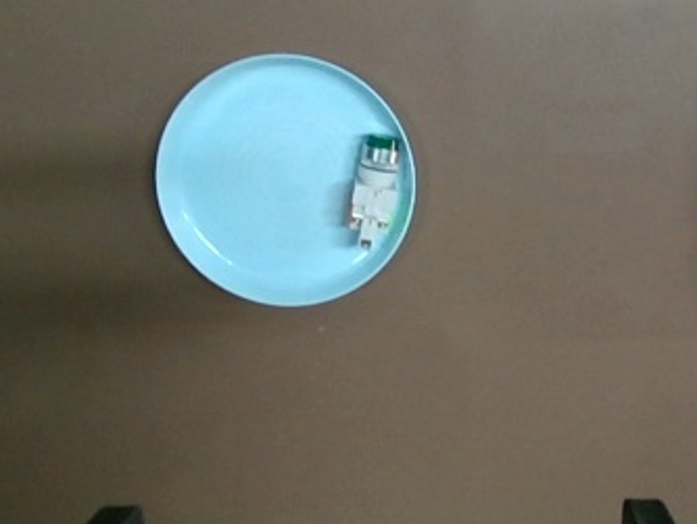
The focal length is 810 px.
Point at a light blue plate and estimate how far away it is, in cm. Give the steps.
Position in the image: (261, 143)
Edge pixels: (157, 180), (414, 180)
Size in the image = 414 - 157 = 257 px
True size ≈ 18.5 cm
Depth = focal length * true size / size in the image = 810 * 18.5 / 257 = 58.3 cm
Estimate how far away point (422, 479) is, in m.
0.67
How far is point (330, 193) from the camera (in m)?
0.60
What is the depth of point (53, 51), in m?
0.57
